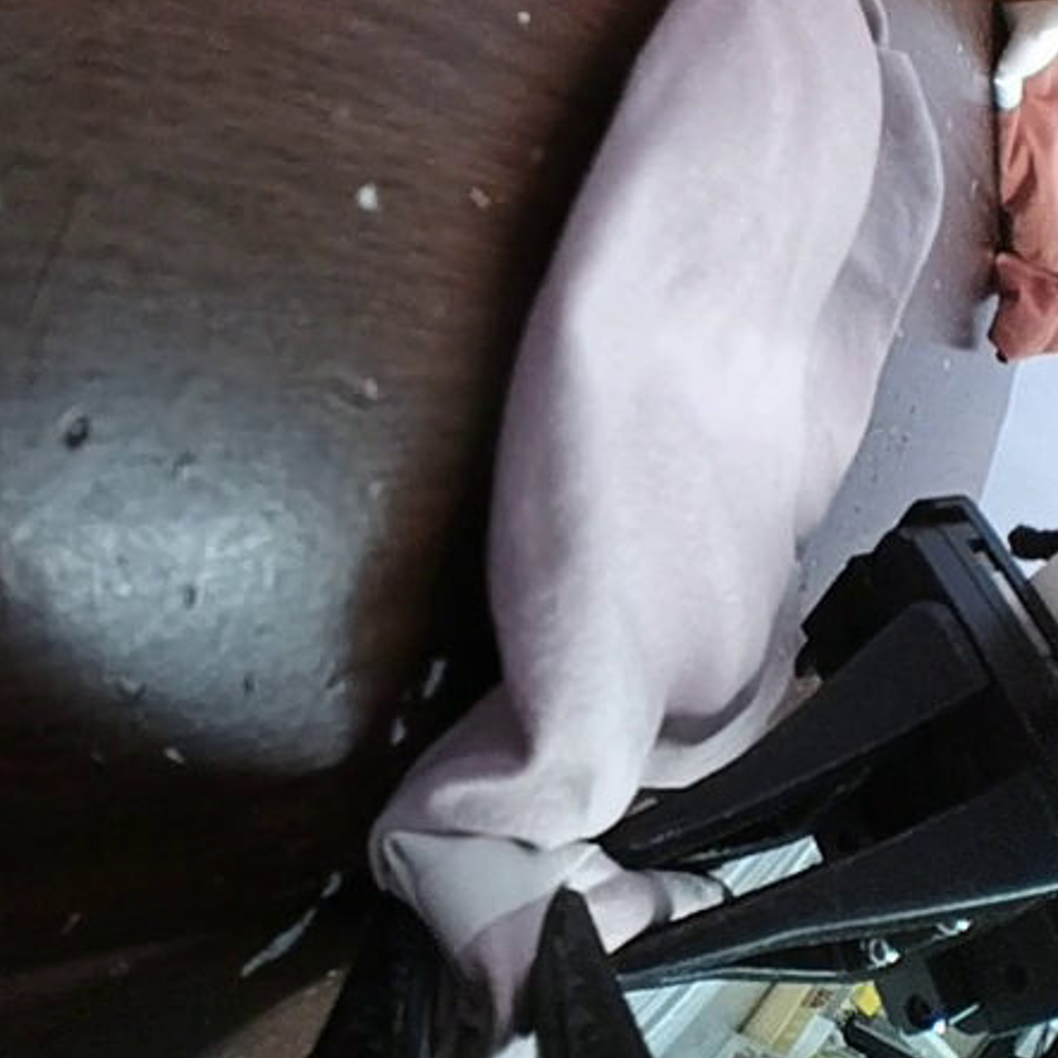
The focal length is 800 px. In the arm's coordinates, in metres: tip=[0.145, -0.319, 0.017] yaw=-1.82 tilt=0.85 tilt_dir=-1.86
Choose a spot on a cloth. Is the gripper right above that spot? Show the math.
Cloth: at (753, 225)
Where the gripper would land: (422, 879)
Offset right in the picture ≈ 0.049 m
Offset up in the picture ≈ 0.080 m
Picture right, in the arm's axes = (cos(yaw), sin(yaw)) = (cos(-1.82), sin(-1.82)) = (-0.247, -0.969)
Picture up, in the arm's axes = (-sin(yaw), cos(yaw)) = (0.969, -0.247)
Move = offset right × picture right + offset up × picture up = 0.049 × (-0.247, -0.969) + 0.080 × (0.969, -0.247) = (0.065, -0.067) m
Target = tip + move = (0.145, -0.319) + (0.065, -0.067) = (0.210, -0.386) m
Distance to move = √(0.065² + (-0.067)²) = 0.093 m
Lined up (within 0.02 m)? 0.093 ≥ 0.02, so no
